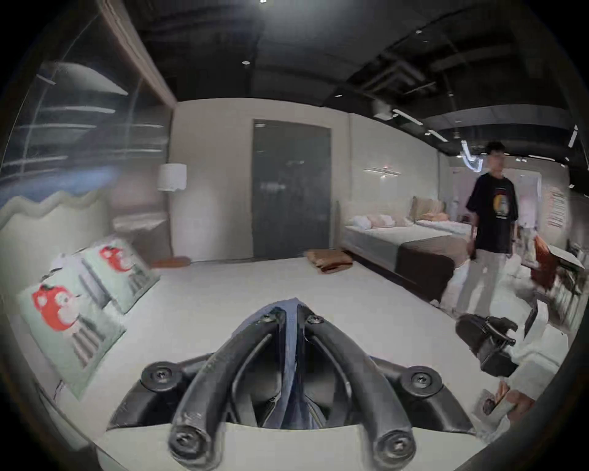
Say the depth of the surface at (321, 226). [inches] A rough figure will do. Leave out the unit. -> 127
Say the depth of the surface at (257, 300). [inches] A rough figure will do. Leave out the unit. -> 32
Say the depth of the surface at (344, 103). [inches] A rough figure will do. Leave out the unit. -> 111
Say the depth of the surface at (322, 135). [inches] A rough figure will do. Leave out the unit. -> 112
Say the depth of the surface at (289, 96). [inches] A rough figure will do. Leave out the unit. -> 94
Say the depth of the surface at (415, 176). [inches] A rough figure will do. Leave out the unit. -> 146
